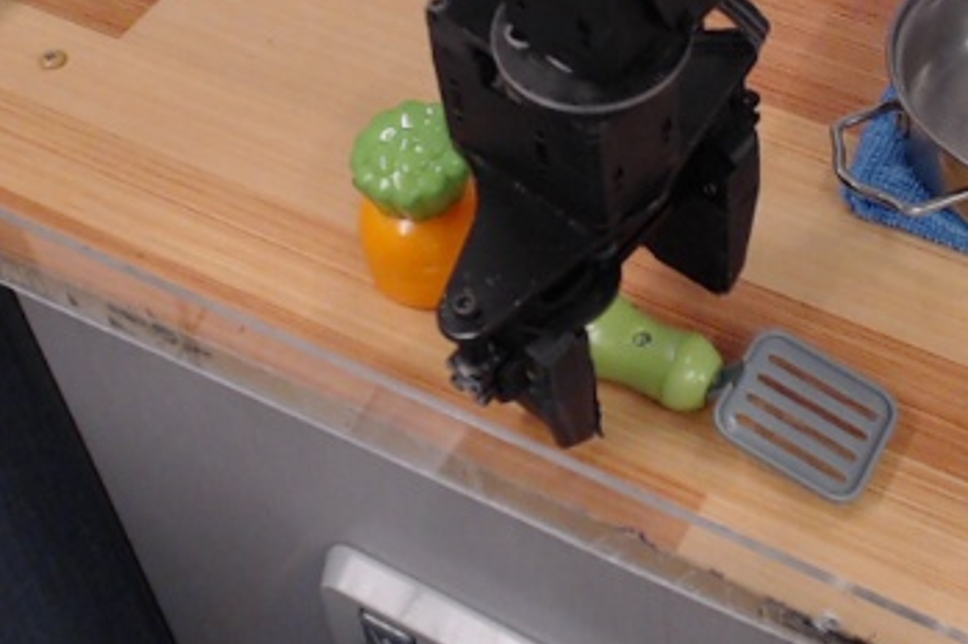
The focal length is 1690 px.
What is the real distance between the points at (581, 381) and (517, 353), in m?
0.02
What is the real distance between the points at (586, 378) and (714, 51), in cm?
8.0
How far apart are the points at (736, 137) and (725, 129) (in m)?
0.003
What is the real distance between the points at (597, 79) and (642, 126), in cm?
2.6
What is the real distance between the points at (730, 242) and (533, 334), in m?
0.07
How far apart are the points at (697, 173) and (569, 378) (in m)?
0.06
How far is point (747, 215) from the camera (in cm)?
41.0
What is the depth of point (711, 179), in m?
0.39
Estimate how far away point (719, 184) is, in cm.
39.2
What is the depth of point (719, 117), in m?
0.39
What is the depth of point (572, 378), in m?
0.37
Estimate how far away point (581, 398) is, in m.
0.38
